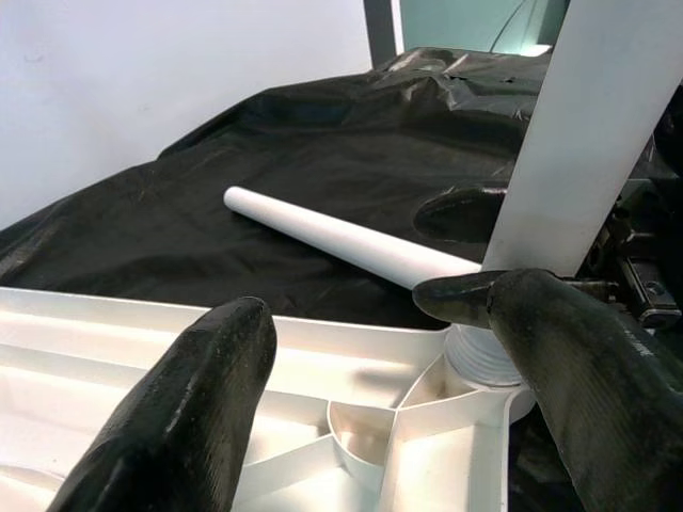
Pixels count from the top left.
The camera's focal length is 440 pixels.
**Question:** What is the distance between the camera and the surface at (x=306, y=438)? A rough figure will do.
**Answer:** 0.23 m.

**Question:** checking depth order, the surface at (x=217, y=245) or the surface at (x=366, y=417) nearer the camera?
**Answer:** The surface at (x=366, y=417).

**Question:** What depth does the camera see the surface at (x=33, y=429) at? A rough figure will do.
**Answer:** 0.27 m.

